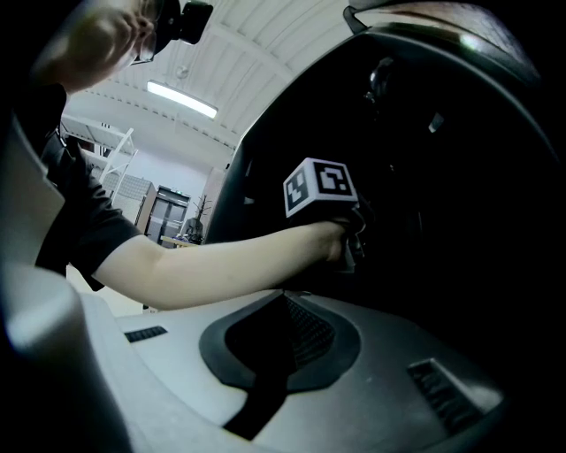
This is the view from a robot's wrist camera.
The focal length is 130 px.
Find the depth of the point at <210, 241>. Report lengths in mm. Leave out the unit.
225

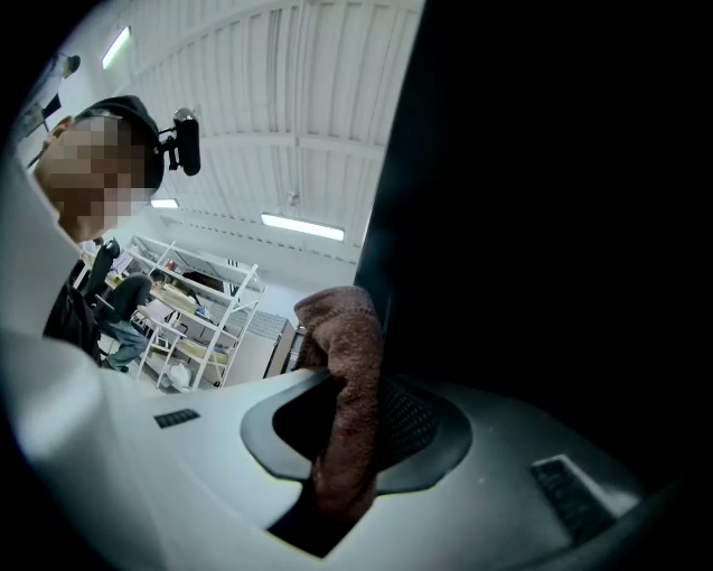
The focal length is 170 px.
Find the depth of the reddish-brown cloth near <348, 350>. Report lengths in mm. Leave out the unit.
99

